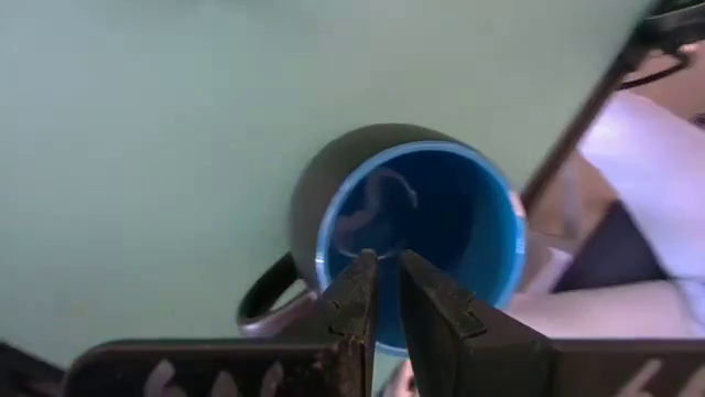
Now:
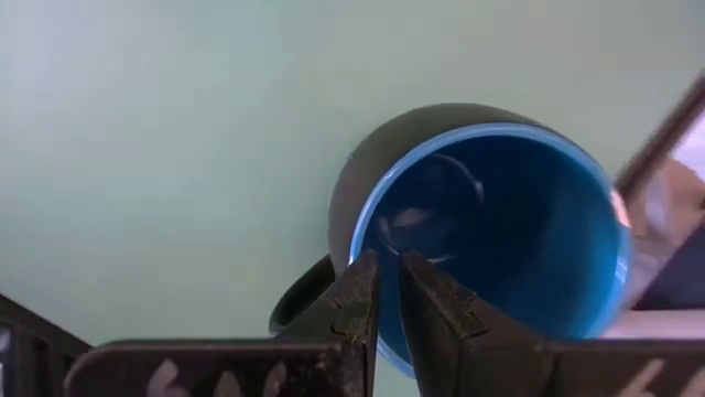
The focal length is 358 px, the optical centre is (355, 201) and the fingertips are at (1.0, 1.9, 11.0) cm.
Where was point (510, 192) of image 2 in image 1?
[436, 196]
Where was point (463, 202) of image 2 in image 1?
[401, 207]
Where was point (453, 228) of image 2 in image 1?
[392, 228]
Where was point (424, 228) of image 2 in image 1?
[371, 230]
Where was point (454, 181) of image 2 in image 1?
[393, 189]
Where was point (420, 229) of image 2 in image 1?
[367, 231]
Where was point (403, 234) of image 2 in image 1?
[353, 235]
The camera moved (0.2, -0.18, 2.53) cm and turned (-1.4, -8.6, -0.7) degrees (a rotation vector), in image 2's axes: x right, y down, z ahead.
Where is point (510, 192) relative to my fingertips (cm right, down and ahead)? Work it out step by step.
Same point in image 1: (436, 196)
Lens distortion: small, but the shift is too small to rely on once the turn is undone
Depth by eye ≈ 16.1 cm
Right of the camera = (x - centre x) * depth / focal length = (510 - 355) * 16.1 / 358 = 7.0 cm
Down from the camera = (y - centre y) * depth / focal length = (192 - 201) * 16.1 / 358 = -0.4 cm
From the fingertips = (right, down, depth) - fingertips = (7.0, -0.4, 16.1) - (1.0, 1.9, 11.0) = (6.0, -2.3, 5.1) cm
Between the fingers? no
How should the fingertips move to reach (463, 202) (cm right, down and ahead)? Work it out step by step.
Same point in image 1: (401, 207)
Lens distortion: small
Without the rotation = (401, 207) rotated by (1.4, 8.6, 0.7) degrees = (457, 199)
Disparity in x = 457 - 463 = -6 px, too small to triangulate
Depth by eye ≈ 18.5 cm
Right of the camera = (x - centre x) * depth / focal length = (463 - 355) * 18.5 / 358 = 5.6 cm
Down from the camera = (y - centre y) * depth / focal length = (202 - 201) * 18.5 / 358 = 0.1 cm
From the fingertips = (right, down, depth) - fingertips = (5.6, 0.1, 18.5) - (1.0, 1.9, 11.0) = (4.6, -1.8, 7.5) cm
Between the fingers? no
